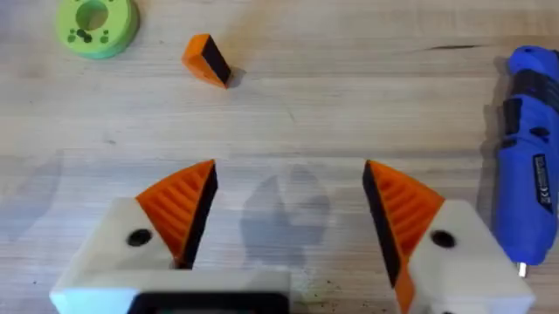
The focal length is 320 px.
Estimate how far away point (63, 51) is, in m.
0.376
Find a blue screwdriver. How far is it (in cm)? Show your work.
Position in the image: (531, 201)
Edges: (521, 262), (536, 46)
Size in pixels = √((536 - 521)² + (262 - 46)²) = 217 px
Physical size ≈ 20.3 cm
Distance from the camera = focal length · physical size / size in pixels = 320 · 20.3 / 217 = 29.9 cm
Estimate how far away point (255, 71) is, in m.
0.355
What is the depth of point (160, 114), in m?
0.356
